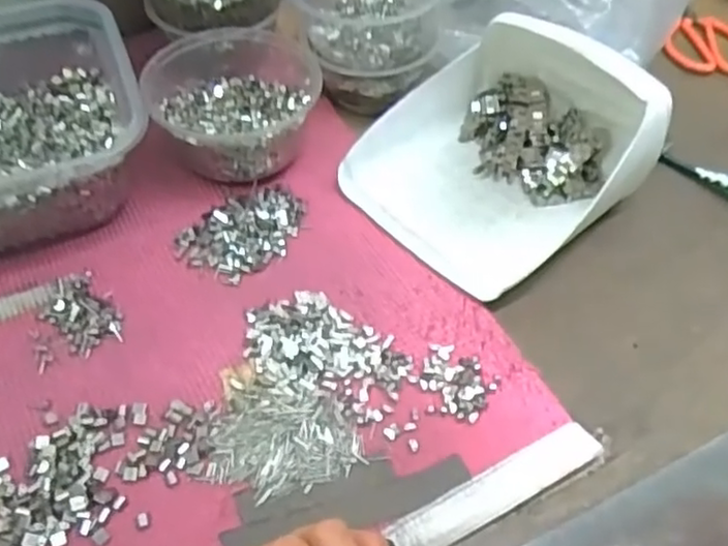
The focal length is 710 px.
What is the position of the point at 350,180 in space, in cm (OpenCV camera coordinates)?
(-0.9, -6.2, 47.6)

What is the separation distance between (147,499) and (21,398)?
0.092 metres

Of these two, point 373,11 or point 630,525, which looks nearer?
point 630,525

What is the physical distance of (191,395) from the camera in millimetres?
383

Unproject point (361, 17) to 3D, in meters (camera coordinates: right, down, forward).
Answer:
(-0.002, -0.194, 0.537)

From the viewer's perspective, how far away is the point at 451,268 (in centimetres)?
43.8

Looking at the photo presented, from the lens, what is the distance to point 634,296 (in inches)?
17.43

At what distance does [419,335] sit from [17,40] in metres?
0.336

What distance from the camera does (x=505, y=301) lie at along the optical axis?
42.5 centimetres

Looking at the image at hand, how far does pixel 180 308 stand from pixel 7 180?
0.130 meters

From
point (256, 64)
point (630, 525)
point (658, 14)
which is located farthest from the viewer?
point (658, 14)

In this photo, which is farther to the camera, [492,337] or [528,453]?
[492,337]

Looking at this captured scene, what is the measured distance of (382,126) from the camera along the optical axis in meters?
0.487

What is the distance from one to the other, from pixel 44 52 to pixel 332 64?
0.200 m

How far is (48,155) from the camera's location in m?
0.450

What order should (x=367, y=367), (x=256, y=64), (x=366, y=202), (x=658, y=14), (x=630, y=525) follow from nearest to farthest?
(x=630, y=525) < (x=367, y=367) < (x=366, y=202) < (x=256, y=64) < (x=658, y=14)

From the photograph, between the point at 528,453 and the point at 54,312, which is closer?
the point at 528,453

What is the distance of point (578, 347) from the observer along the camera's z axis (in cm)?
41.8

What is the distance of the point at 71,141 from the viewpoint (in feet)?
1.489

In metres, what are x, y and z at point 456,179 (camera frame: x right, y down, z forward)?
(0.064, -0.065, 0.494)

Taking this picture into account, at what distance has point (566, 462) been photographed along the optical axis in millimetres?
365

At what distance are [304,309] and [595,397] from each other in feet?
0.566

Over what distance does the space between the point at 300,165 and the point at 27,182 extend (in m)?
0.173
